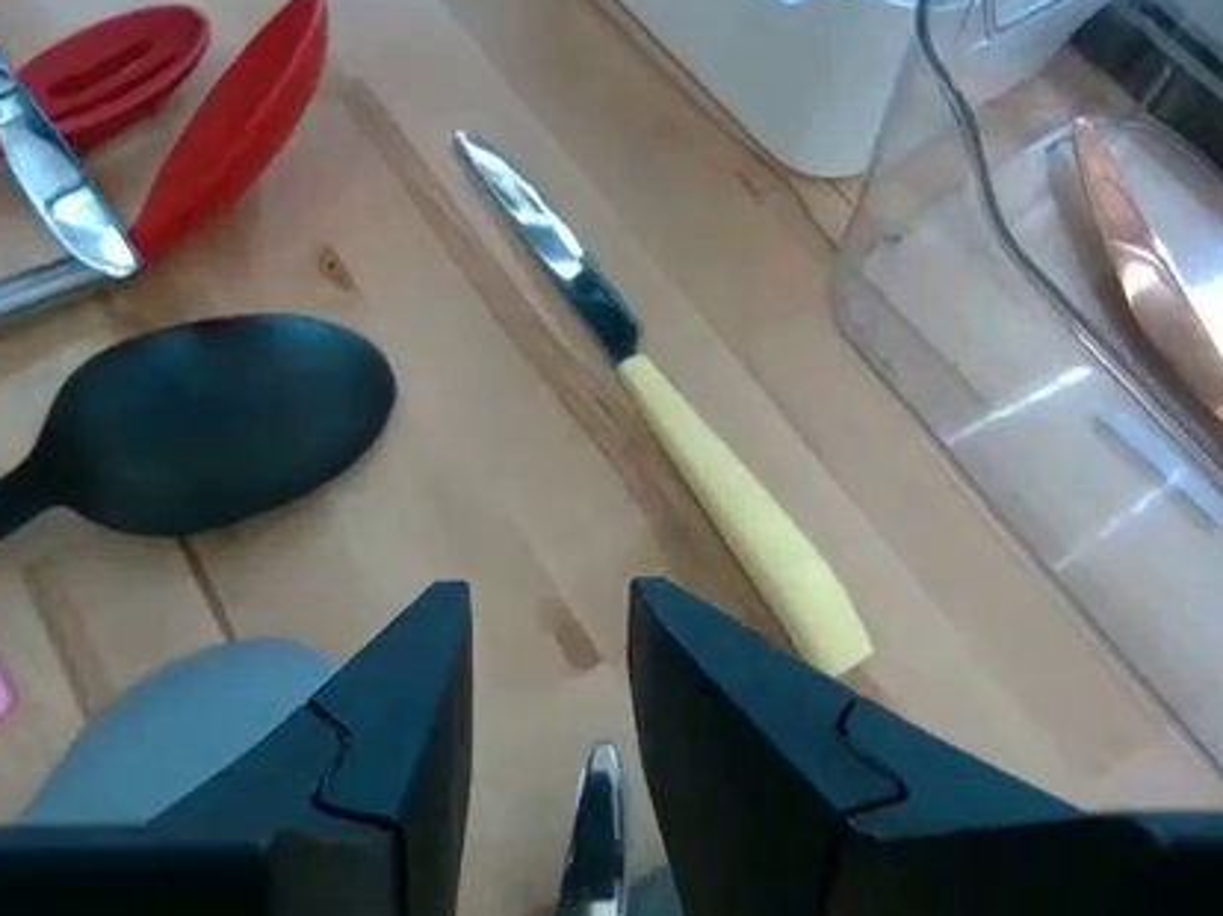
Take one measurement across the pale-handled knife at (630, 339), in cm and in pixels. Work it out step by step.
Physical size ≈ 19.5 cm
Opposite edges: (510, 163), (854, 666)
Size in the image = √((854 - 510)² + (666 - 163)²) = 609 px
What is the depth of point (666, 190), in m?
0.33
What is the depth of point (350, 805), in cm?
6.0
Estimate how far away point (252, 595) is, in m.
0.28
